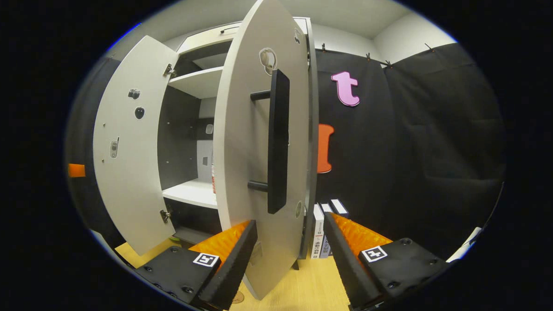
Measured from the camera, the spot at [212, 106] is 57.4cm away.
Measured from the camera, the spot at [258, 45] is 14.8cm away.
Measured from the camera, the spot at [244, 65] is 13.7cm away.
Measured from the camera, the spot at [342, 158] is 74.3cm away.
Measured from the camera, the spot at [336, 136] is 73.8cm away.
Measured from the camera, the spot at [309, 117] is 32.3cm away.
